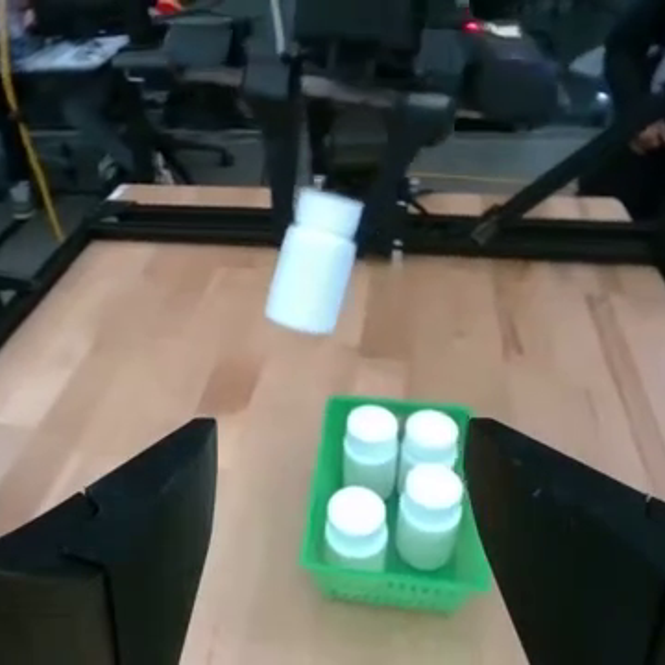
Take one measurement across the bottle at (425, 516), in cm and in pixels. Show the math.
Real span ≈ 3.8 cm
Endpoints: (398, 513), (458, 520)
Span in the image = √((458 - 398)² + (520 - 513)²) = 60 px
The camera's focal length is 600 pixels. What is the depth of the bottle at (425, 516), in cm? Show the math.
Distance from the camera = focal length · real span / span in the image = 600 · 3.8 / 60 = 38.0 cm
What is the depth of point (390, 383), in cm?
56.9
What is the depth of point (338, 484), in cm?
45.0
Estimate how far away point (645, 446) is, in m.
0.488
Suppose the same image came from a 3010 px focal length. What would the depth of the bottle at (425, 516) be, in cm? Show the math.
Distance from the camera = focal length · real span / span in the image = 3010 · 3.8 / 60 = 190.6 cm
